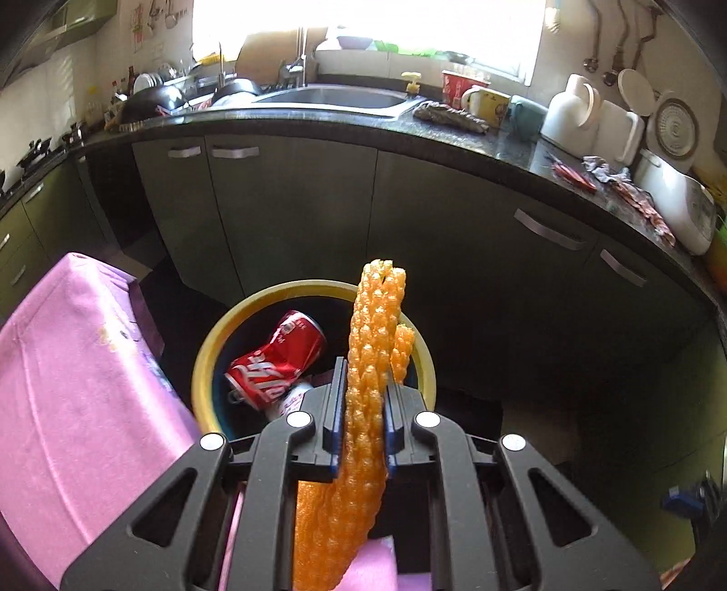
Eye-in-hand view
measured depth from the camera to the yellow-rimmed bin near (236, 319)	28 cm
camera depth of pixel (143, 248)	101 cm
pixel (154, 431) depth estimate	15 cm
